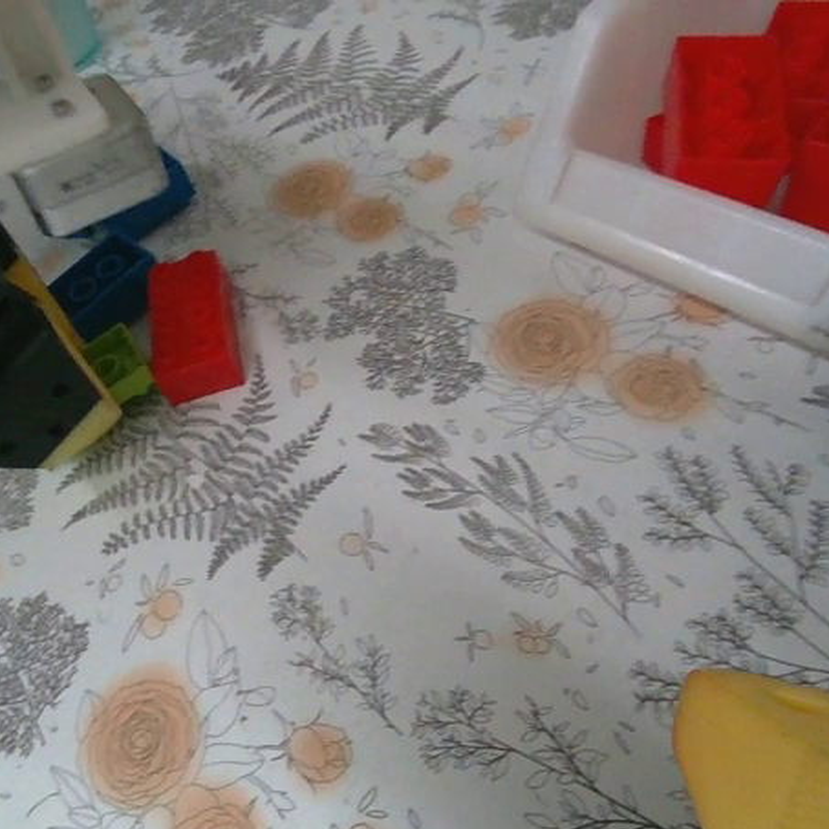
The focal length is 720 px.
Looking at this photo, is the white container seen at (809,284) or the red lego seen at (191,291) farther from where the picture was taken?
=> The red lego, it's more distant.
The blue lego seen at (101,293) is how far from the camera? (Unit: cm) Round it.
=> Its depth is about 32 cm.
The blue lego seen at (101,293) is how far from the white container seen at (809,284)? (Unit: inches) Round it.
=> They're about 10 in apart.
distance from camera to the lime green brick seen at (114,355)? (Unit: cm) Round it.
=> Approximately 28 cm.
